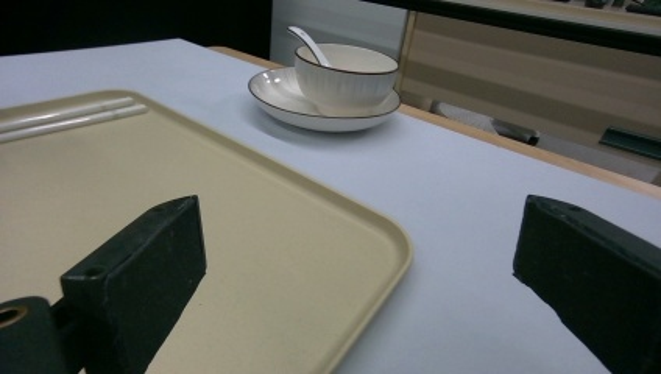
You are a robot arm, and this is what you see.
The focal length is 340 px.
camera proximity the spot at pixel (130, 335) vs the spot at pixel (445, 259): The spot at pixel (130, 335)
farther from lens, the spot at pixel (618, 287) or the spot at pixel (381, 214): The spot at pixel (381, 214)
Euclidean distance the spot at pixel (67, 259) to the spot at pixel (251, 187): 12.5 centimeters
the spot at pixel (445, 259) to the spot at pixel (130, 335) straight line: 20.6 centimeters
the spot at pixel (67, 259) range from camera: 19.5 centimeters
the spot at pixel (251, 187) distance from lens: 27.1 centimeters
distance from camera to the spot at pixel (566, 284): 7.9 centimeters
